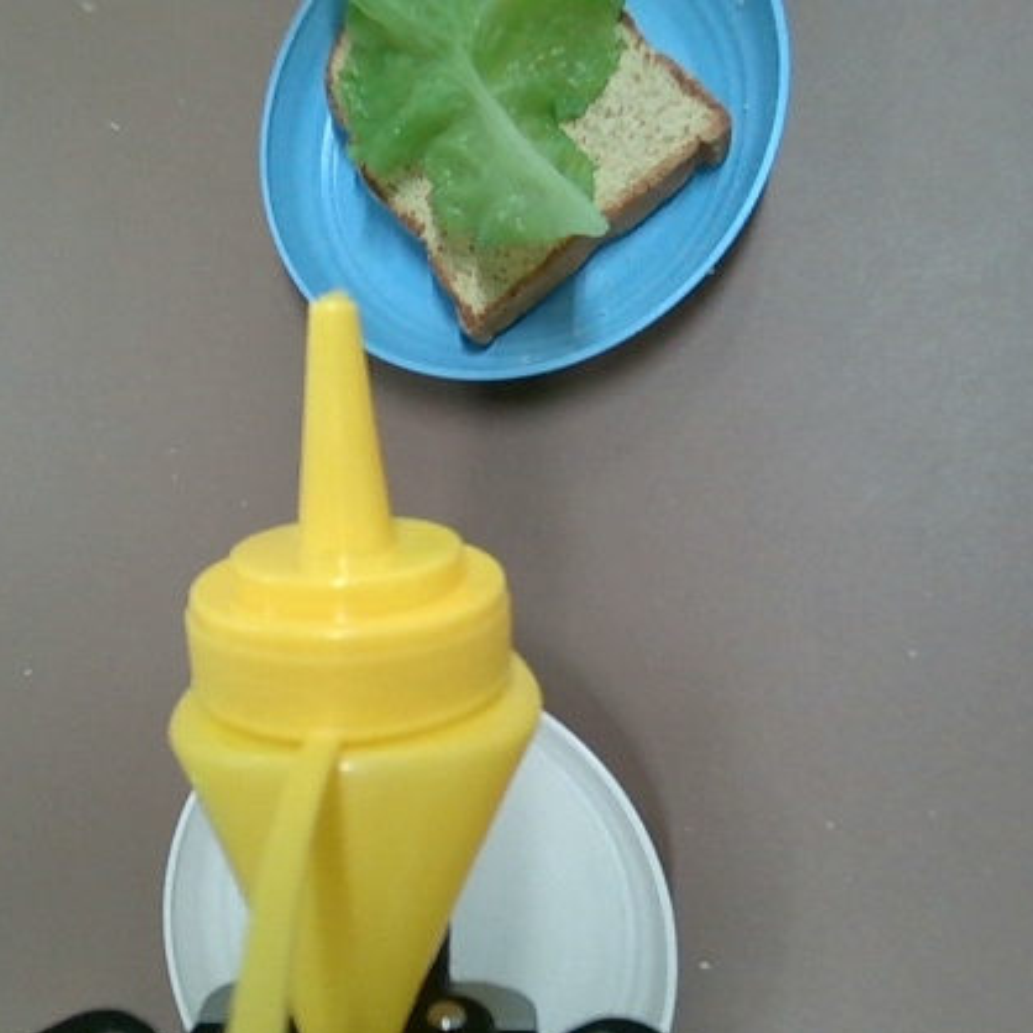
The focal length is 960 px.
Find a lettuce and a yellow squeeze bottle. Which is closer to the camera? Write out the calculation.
Lettuce: pixel (455, 87), depth ~ 32.3 cm
Yellow squeeze bottle: pixel (357, 715), depth ~ 10.0 cm
Compare the depths: 10.0 < 32.3
Closer: yellow squeeze bottle
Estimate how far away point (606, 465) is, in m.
0.356
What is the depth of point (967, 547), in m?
0.319
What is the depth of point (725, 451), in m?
0.343
